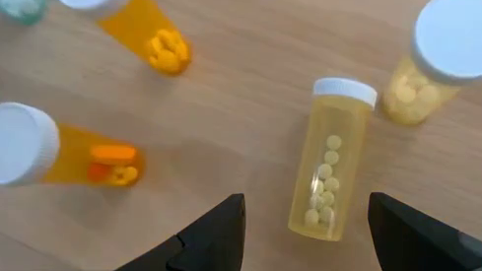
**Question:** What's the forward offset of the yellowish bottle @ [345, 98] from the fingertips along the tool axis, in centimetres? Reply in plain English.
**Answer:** 3.1 centimeters.

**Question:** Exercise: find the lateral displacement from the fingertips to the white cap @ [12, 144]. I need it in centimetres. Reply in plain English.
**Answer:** 9.4 centimeters to the left, more or less.

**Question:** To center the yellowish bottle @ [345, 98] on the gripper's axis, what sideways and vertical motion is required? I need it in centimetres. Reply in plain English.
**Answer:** The in-plane displacement from the gripper axis to the yellowish bottle @ [345, 98] amounts to 1.5 centimeters to the right and 3.1 centimeters up.

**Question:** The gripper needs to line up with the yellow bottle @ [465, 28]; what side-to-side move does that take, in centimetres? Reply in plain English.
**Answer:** Roughly 4.0 centimeters to the right for the yellow bottle @ [465, 28].

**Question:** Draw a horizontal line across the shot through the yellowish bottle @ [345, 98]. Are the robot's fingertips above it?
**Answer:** No.

